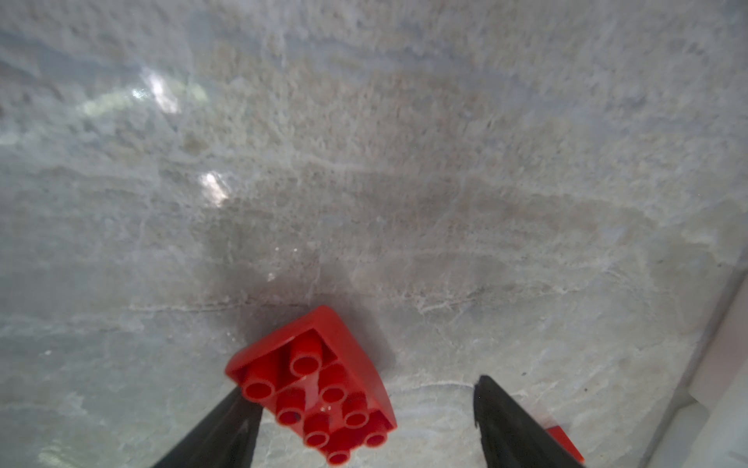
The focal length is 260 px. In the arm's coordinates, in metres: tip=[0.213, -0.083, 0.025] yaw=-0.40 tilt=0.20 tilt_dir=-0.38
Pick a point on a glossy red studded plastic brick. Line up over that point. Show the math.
Glossy red studded plastic brick: pixel (311, 389)
Where the gripper would land: (365, 392)
Error right in the image ~ -0.018 m
Error up in the image ~ 0.007 m
Image right, in the arm's axes = (cos(yaw), sin(yaw)) = (cos(-0.40), sin(-0.40)) = (0.921, -0.389)
Image up, in the arm's axes = (-sin(yaw), cos(yaw)) = (0.389, 0.921)
Move = error right * image right + error up * image up = -0.018 * (0.921, -0.389) + 0.007 * (0.389, 0.921) = (-0.014, 0.013) m
Goal = tip + move = (0.213, -0.083) + (-0.014, 0.013) = (0.199, -0.070) m
Distance to move = sqrt((-0.014)**2 + 0.013**2) = 0.019 m
Lined up before the move (within 0.02 m)? 0.019 < 0.02, so yes
